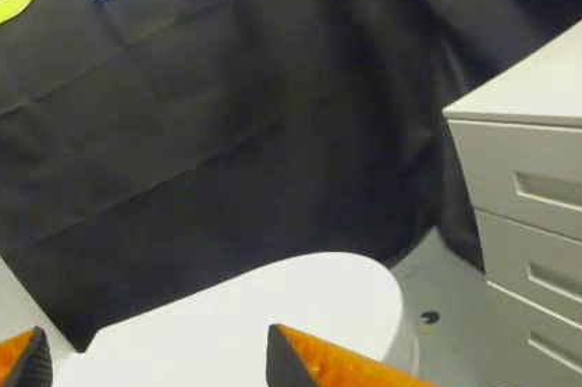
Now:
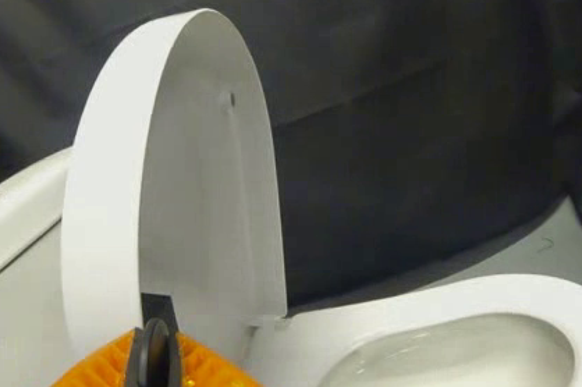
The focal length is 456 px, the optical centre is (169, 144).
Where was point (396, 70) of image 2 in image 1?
[239, 133]
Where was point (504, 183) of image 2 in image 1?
[365, 221]
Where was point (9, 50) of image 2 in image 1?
out of view
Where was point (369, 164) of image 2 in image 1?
[225, 219]
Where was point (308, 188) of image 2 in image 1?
[172, 245]
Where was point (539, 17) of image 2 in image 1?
[379, 66]
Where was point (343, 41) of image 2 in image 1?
[187, 112]
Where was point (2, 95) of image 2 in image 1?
out of view
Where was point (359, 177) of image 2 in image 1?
[218, 231]
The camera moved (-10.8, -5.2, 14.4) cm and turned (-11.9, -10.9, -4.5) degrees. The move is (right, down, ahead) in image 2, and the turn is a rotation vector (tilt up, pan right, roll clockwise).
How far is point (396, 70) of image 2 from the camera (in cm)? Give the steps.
Match in image 1: (239, 133)
Lens distortion: too large to triangulate
Estimated depth: about 93.2 cm
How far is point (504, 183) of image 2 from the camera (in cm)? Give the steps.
Match in image 1: (365, 221)
Lens distortion: too large to triangulate
Estimated depth: about 93.1 cm
